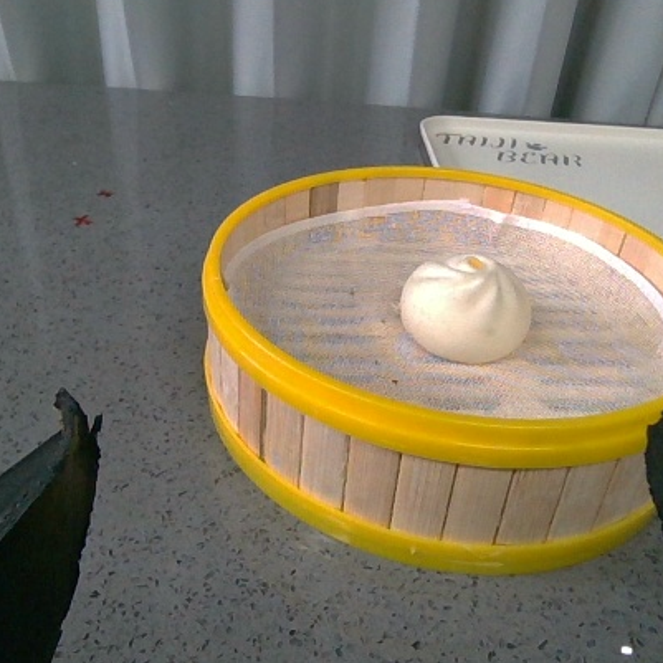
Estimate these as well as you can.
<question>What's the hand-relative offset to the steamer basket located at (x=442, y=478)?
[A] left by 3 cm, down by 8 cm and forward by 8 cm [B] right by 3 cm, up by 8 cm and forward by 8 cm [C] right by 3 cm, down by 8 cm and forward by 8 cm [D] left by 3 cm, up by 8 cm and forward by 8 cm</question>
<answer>[C]</answer>
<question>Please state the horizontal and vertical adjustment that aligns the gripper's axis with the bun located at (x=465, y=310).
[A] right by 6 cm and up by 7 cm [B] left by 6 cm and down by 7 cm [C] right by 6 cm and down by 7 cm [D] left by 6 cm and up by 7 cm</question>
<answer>[C]</answer>
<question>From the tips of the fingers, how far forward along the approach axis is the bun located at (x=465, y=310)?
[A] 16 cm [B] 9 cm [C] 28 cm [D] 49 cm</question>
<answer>[A]</answer>
